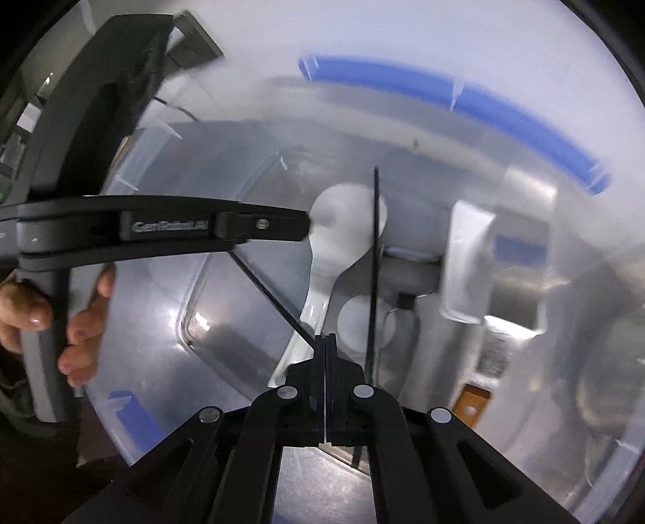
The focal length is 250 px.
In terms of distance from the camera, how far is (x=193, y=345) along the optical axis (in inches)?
12.02

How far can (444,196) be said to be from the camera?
0.739 ft

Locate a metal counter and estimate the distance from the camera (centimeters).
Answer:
(306,492), 22.6 centimeters

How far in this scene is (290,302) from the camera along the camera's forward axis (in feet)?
0.865

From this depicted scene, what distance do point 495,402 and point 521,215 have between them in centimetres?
19.3

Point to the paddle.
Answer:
[343,225]

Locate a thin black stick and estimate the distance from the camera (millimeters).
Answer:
(278, 298), 270 millimeters

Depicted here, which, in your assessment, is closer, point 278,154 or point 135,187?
point 278,154

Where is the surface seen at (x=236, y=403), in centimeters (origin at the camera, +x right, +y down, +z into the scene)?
(-10.2, 15.0, 27.4)

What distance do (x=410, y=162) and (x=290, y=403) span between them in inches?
10.14

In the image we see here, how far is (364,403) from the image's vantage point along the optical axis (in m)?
0.076

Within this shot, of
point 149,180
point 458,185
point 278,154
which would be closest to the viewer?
point 458,185

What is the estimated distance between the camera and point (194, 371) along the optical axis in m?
0.299

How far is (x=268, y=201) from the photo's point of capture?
0.299m

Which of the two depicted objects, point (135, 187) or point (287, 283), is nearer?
point (287, 283)

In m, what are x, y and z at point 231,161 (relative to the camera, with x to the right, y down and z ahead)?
(-0.134, -0.188, 0.336)

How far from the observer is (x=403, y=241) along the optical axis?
0.236 meters

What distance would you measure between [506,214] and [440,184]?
0.258ft

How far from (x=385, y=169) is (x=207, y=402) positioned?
0.365 meters

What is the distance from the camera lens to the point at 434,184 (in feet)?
0.746
